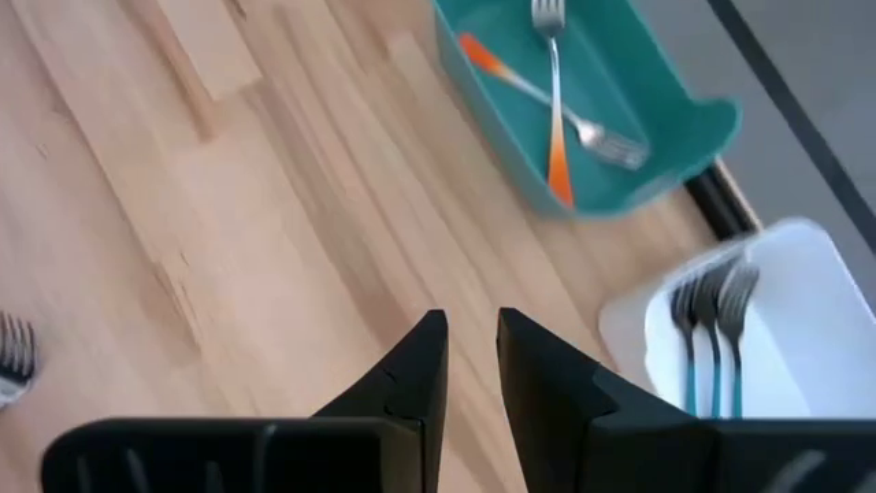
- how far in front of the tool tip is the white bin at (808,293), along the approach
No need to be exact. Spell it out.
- Eighteen centimetres
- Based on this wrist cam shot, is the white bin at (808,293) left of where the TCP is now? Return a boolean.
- False
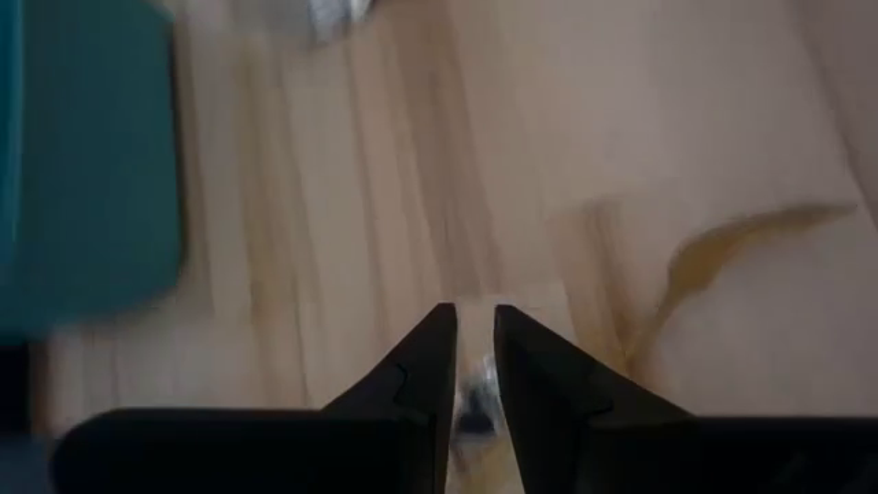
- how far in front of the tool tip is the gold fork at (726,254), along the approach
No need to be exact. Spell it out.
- Four centimetres
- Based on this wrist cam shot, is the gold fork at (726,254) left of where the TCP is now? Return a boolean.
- False
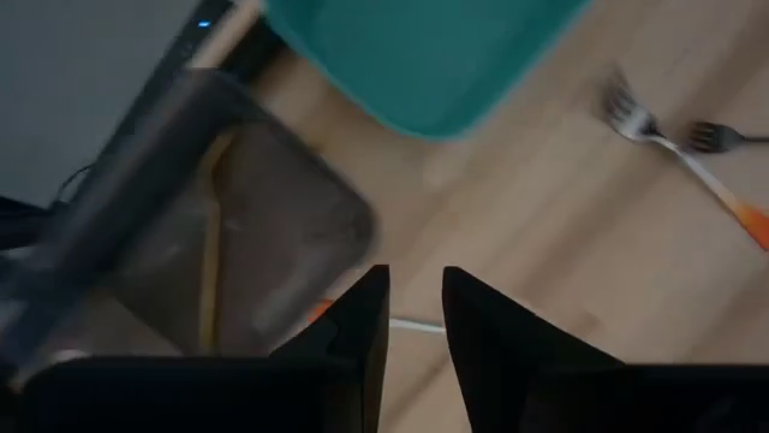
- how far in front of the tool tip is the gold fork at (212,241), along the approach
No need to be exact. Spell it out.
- Sixteen centimetres
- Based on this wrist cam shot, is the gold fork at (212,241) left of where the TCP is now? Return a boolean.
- True
